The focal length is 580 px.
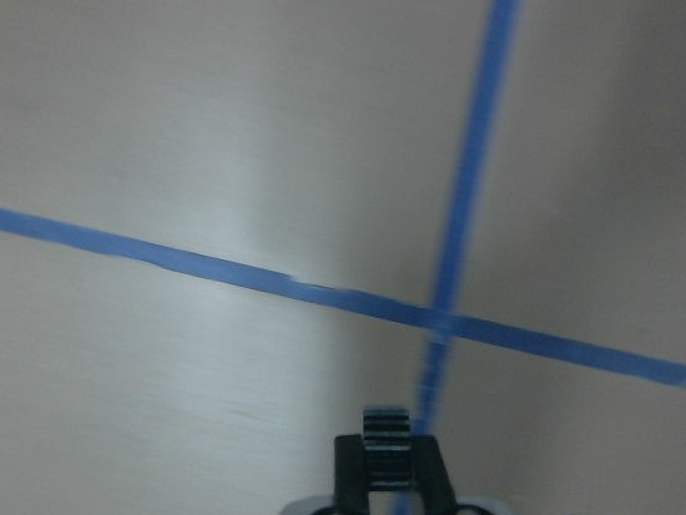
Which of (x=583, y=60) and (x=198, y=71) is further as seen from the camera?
(x=198, y=71)

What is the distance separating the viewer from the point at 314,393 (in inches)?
10.89

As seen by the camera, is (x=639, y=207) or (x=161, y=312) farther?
(x=161, y=312)

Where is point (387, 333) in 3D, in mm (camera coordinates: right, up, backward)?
(20, -35, -265)

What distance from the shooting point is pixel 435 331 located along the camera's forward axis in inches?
10.28

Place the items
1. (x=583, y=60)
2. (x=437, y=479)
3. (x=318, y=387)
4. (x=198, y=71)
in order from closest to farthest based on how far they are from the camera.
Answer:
(x=437, y=479)
(x=583, y=60)
(x=198, y=71)
(x=318, y=387)

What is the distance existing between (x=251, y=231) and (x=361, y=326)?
0.07m

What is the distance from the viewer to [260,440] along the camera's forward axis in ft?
0.94

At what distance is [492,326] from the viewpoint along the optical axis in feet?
0.84

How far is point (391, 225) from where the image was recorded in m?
0.25

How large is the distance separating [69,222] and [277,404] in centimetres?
13.2

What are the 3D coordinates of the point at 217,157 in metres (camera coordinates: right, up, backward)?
(-0.056, 0.044, -0.257)

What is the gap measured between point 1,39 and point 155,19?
73 millimetres

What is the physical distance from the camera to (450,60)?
234 millimetres

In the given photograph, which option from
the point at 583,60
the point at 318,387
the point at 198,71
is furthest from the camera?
the point at 318,387

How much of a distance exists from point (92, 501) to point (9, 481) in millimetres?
49

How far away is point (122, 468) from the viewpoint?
301 millimetres

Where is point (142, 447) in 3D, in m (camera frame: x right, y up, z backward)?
(-0.103, -0.098, -0.297)

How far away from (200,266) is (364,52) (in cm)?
12.0

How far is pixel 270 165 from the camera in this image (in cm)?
25.4

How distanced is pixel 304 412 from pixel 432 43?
17.6 centimetres

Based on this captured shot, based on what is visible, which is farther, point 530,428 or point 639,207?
point 530,428

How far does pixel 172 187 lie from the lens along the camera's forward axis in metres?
0.26
